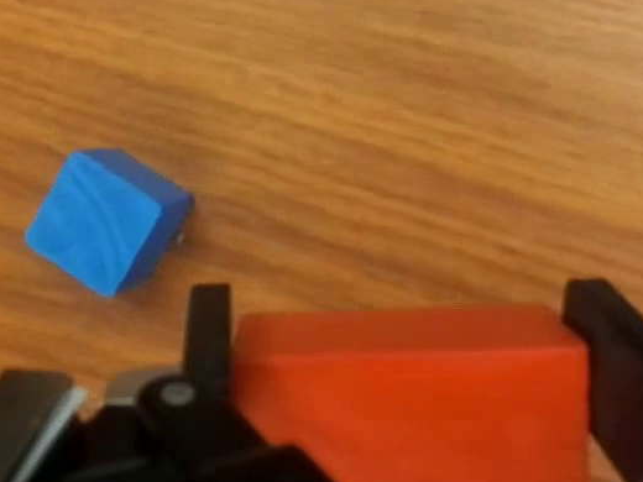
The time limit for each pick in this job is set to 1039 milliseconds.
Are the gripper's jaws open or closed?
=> Open, with a red-orange block between them
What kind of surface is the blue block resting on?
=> A wood-grain surface
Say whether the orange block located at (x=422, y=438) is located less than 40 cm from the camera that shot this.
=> yep
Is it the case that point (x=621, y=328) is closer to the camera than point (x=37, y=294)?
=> yep
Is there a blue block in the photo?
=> Yes, there is a blue block in the photo.
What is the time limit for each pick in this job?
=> The time limit for each pick is 1039 milliseconds.
